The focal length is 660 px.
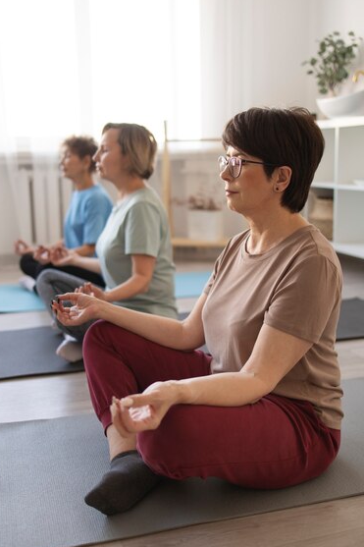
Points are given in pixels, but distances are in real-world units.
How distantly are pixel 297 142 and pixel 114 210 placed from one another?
1.29m

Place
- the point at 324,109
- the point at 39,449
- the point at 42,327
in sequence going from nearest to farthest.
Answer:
the point at 39,449 → the point at 42,327 → the point at 324,109

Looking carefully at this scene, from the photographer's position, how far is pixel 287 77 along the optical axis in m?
5.30

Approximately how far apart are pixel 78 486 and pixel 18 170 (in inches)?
140

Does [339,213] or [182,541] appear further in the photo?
[339,213]

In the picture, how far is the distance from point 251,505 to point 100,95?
3.90 metres

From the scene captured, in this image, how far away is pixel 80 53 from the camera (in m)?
4.76

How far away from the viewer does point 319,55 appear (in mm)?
4875

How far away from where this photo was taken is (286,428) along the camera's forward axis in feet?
4.78

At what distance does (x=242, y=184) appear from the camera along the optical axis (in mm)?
1486

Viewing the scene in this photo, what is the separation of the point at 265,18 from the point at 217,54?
53cm

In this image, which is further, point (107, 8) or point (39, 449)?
point (107, 8)

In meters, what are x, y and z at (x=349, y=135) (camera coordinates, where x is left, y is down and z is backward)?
(-1.14, -0.94, -4.47)

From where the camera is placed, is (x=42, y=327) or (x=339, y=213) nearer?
(x=42, y=327)

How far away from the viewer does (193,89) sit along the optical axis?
5.04 meters

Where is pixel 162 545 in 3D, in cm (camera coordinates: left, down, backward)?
(4, 57, -138)

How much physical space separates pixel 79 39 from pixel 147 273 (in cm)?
292

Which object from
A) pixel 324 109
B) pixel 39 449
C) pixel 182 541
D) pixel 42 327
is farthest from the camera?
pixel 324 109

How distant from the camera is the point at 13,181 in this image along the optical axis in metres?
4.76

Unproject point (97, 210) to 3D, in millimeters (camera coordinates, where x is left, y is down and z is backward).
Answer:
(408, -304, -3182)

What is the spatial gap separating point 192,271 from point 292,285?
3.30 meters

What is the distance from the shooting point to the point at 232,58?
501 cm

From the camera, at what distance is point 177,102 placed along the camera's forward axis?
4995 millimetres
